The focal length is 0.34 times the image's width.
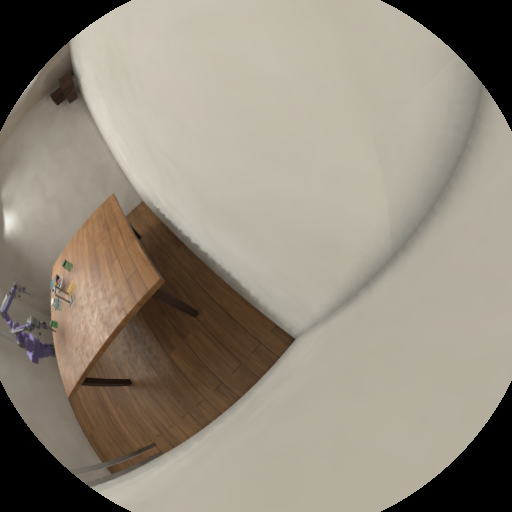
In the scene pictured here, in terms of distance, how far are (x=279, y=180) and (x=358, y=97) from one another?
14.0 centimetres

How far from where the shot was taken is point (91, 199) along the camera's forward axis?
1.81m

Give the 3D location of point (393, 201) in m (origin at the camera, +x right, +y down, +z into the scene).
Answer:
(0.121, -0.048, 0.112)

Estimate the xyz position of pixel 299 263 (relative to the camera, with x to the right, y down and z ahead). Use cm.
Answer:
(8.4, 1.4, 32.4)

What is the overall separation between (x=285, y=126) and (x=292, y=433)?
0.841 ft

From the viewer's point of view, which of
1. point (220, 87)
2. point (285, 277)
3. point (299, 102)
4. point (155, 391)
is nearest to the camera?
point (299, 102)

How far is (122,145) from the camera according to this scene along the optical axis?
2.358 ft

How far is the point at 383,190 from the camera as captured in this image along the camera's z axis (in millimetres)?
113

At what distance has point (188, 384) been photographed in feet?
3.67

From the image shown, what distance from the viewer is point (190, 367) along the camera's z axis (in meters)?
1.21

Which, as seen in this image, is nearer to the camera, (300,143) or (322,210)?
(300,143)

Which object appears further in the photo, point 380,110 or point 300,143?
point 300,143

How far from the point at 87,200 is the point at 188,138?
314.0 centimetres

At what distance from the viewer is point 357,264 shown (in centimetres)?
20.5

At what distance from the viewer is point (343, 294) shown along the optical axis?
284mm

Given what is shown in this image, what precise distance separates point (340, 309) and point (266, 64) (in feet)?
1.28

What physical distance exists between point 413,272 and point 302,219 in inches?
6.37

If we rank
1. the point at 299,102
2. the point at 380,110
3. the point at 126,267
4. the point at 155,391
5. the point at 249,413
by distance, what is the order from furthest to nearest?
1. the point at 155,391
2. the point at 126,267
3. the point at 249,413
4. the point at 299,102
5. the point at 380,110

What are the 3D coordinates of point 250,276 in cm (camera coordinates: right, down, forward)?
(-2.2, 8.3, 69.3)

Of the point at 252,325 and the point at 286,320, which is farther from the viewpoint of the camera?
the point at 252,325

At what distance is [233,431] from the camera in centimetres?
19.1

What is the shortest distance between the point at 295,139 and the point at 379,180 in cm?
8.8

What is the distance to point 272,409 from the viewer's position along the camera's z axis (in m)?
0.16
